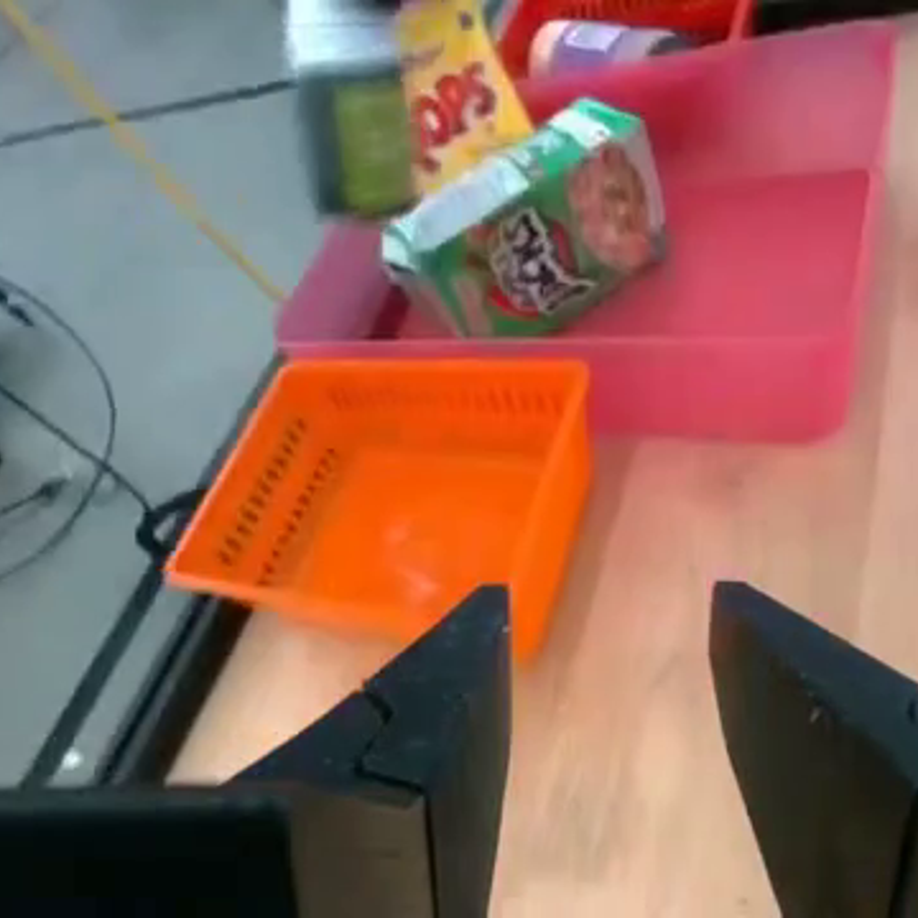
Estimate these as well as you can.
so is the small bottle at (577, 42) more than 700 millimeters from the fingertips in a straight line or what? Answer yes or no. no
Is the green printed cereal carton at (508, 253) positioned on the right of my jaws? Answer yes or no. no
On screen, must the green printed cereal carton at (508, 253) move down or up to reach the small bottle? up
